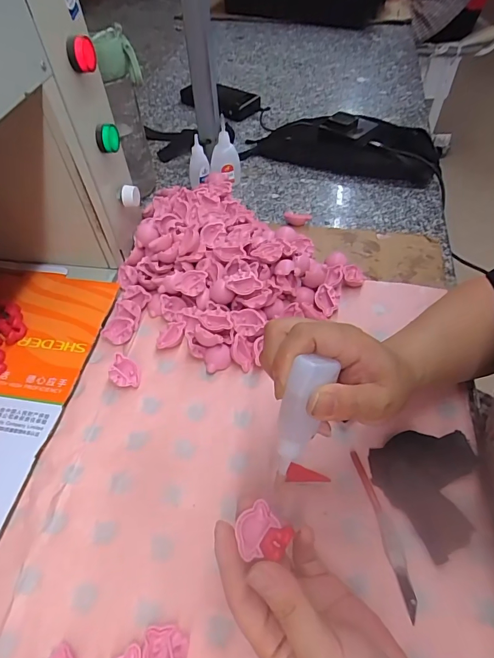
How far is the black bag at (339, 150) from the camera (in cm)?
67.4
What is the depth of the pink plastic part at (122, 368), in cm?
40.4
